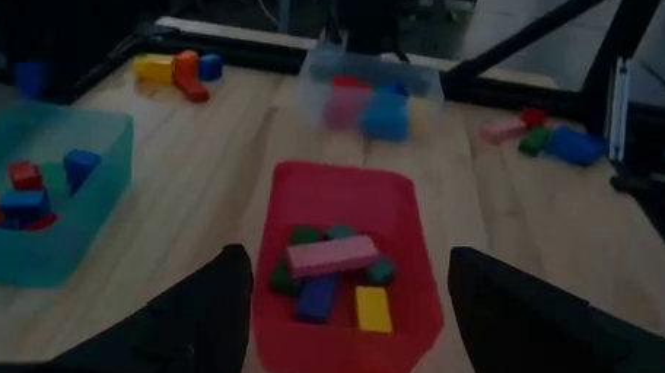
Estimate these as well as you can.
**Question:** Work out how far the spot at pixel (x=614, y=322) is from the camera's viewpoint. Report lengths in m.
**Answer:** The camera is separated from the spot at pixel (x=614, y=322) by 0.072 m.

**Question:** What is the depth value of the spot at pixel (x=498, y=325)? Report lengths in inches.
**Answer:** From the lens, the spot at pixel (x=498, y=325) is about 3.4 in away.

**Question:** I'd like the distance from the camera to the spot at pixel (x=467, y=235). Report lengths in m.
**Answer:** The z-distance from the camera to the spot at pixel (x=467, y=235) is 0.488 m.

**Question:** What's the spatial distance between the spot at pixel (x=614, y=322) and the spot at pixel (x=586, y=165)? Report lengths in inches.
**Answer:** From the spot at pixel (x=614, y=322) to the spot at pixel (x=586, y=165) it is 25.3 in.

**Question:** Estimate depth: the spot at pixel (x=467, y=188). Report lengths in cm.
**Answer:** The range from the camera to the spot at pixel (x=467, y=188) is 55.9 cm.

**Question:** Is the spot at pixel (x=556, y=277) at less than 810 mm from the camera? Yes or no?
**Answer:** Yes.

